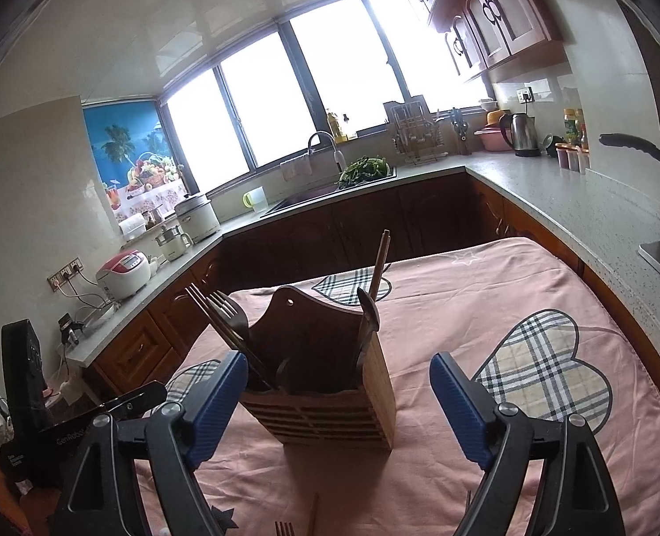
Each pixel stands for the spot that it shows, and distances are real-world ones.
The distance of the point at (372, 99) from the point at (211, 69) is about 1454 mm.
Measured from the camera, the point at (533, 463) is 151 mm away.
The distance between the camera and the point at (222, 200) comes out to 2145 mm.
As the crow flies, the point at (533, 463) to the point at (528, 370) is 124 mm.
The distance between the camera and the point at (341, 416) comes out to 221 mm.
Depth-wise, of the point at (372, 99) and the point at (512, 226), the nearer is the point at (512, 226).
